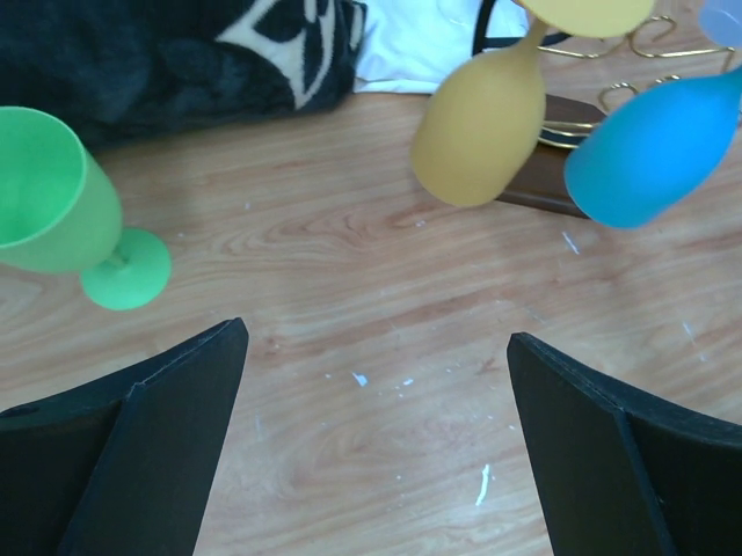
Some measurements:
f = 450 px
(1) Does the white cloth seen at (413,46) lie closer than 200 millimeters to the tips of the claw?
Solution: no
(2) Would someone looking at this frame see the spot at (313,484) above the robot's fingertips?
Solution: no
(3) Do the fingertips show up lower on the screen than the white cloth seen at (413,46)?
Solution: yes
